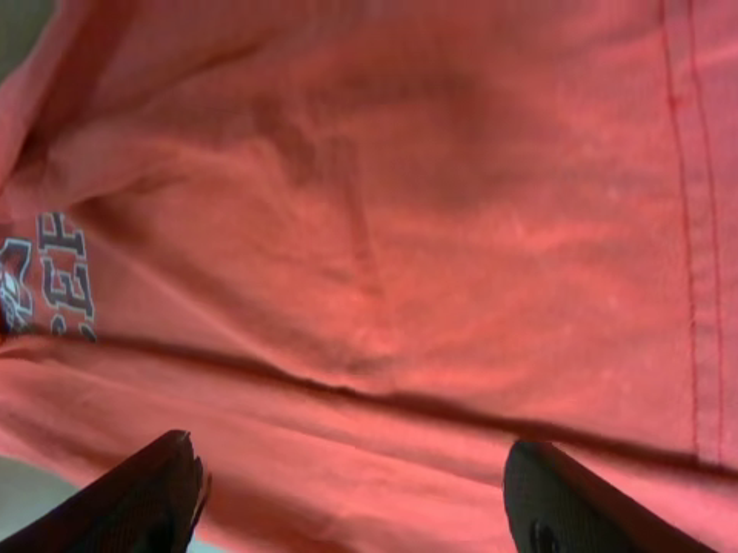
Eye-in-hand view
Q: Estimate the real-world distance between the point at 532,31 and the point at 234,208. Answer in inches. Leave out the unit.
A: 5.7
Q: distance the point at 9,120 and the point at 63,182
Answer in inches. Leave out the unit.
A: 1.8
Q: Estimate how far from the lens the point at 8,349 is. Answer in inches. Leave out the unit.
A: 13.4
